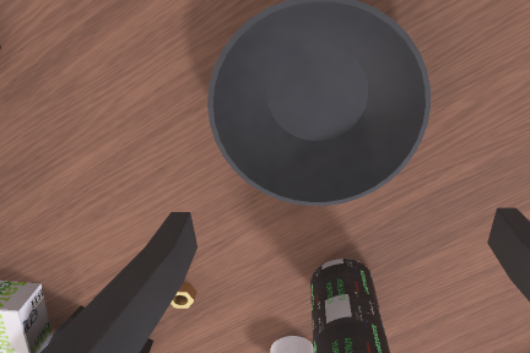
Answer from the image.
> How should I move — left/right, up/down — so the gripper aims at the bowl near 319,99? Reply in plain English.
To face the bowl head-on, the hand should translate 0.7 cm to the left and 0.4 cm up.
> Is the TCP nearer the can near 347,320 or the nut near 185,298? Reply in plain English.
Among the can near 347,320 and the nut near 185,298, the end effector's fingertips are closer to the can.
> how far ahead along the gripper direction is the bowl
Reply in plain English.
Along the gripper's pointing direction, the bowl lies ahead of the fingertips by 12.4 cm.
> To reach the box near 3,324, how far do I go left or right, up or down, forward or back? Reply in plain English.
Expressed in the hand's own frame, the displacement to the box near 3,324 is 25.2 cm to the left, 16.4 cm down and 9.0 cm forward.
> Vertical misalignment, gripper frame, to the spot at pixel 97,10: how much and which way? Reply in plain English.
To line the gripper up with the spot at pixel 97,10 in its own frame, it must move 5.9 cm up.
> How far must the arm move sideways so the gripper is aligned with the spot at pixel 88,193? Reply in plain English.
Measured sideways from the fingers, the position of the spot at pixel 88,193 is 17.4 cm to the left.
